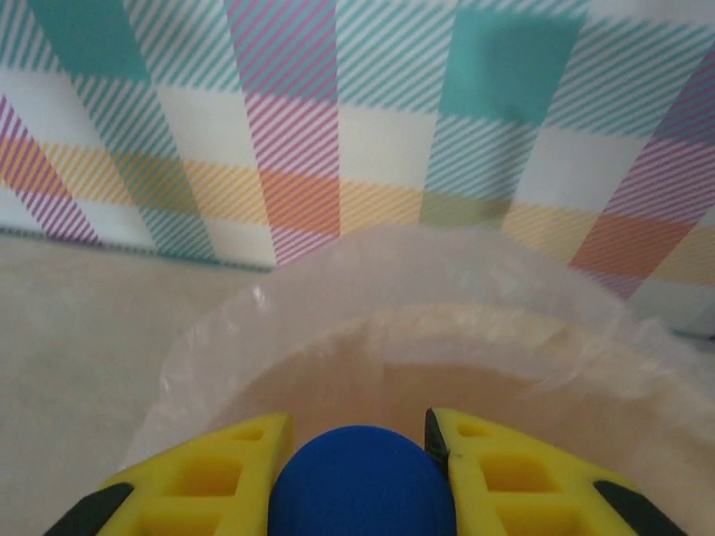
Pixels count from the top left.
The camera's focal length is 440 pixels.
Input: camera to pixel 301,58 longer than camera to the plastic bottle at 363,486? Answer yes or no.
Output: Yes
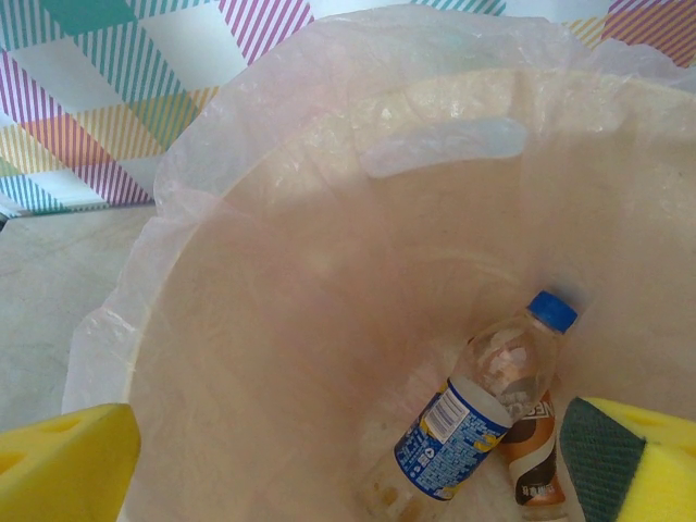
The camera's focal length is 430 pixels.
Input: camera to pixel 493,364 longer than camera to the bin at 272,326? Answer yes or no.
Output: Yes
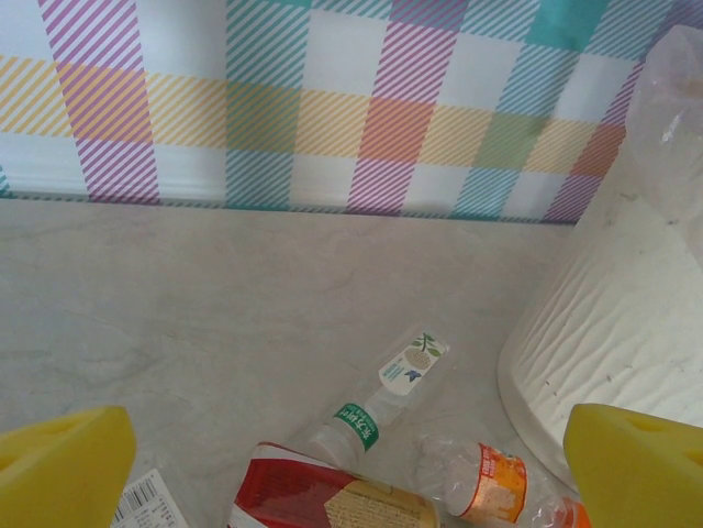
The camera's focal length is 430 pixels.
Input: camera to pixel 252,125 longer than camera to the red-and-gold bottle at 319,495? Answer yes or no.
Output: Yes
